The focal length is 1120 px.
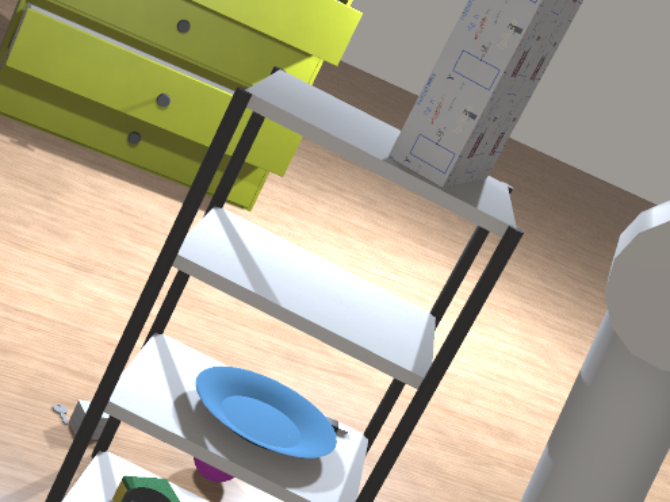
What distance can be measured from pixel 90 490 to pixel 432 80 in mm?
600

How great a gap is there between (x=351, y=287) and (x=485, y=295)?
216mm

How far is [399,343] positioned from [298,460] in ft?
0.56

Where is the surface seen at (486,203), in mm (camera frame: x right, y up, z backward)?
(142, 44, -1043)

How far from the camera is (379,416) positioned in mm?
1272

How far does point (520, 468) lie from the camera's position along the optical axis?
1.90 m

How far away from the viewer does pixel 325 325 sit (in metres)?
1.05

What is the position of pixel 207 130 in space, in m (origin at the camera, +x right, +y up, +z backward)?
(-0.261, 0.247, -2.296)

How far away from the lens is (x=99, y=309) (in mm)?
1706

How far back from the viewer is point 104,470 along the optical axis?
4.228ft

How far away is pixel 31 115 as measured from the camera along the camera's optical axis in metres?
2.34

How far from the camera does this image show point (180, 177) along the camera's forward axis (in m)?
2.46

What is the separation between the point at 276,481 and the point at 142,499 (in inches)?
5.23

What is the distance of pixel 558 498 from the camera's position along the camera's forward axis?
28.06 inches

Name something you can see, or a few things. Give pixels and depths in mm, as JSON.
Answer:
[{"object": "box", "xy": [487, 69], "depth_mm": 983}, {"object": "plate", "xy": [265, 412], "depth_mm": 1213}]
